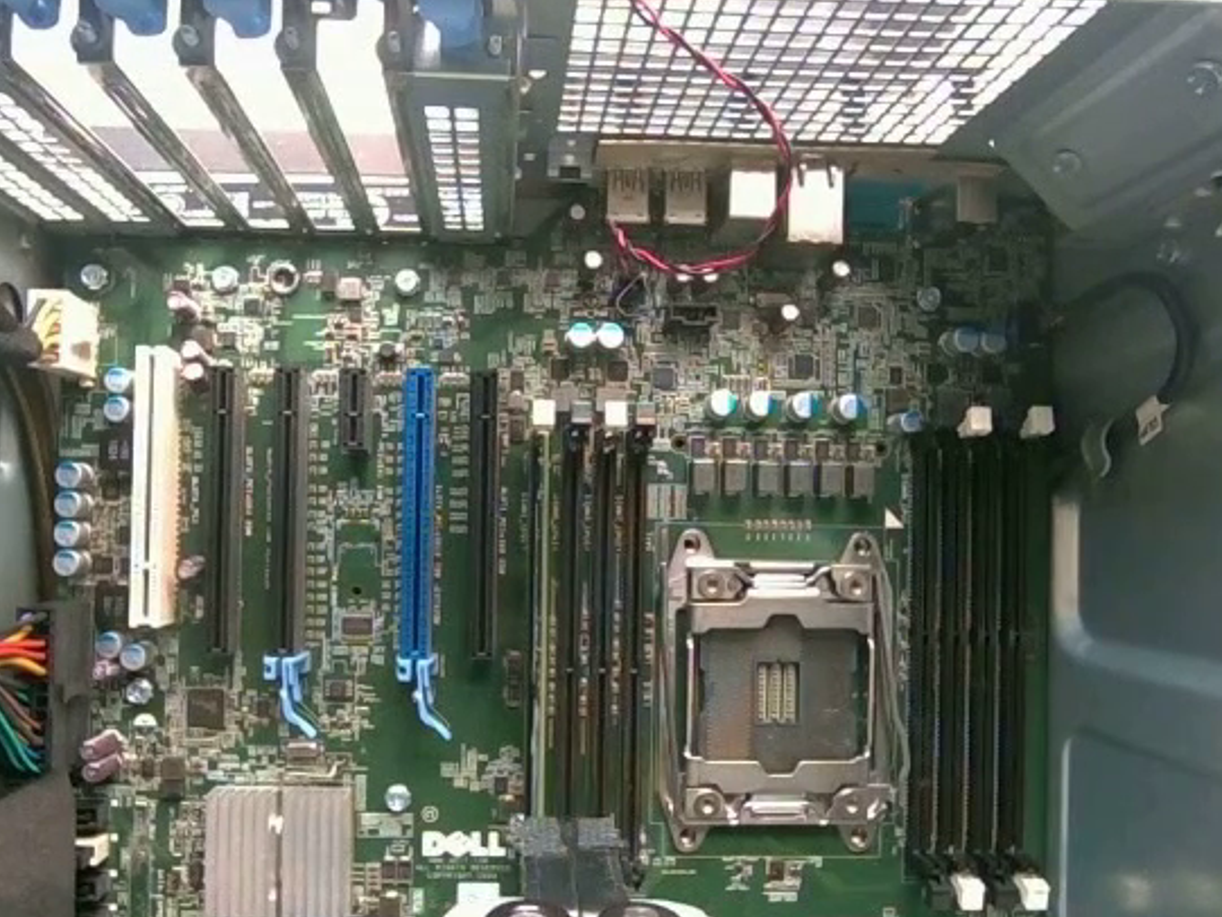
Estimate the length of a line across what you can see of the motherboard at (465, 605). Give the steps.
Real size ≈ 31.0 cm
Edge pixels: (93, 606), (1042, 604)
Size in the image = √((1042 − 93)² + (606 − 604)²) = 949 px
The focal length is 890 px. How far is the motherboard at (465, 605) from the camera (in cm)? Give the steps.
Distance from the camera = focal length × real size ÷ size in the image = 890 × 31.0 ÷ 949 = 29.1 cm
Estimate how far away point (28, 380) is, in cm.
26.9
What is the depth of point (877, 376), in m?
0.294
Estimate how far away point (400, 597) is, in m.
0.284
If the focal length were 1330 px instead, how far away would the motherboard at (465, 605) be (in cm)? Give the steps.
Distance from the camera = focal length × real size ÷ size in the image = 1330 × 31.0 ÷ 949 = 43.4 cm
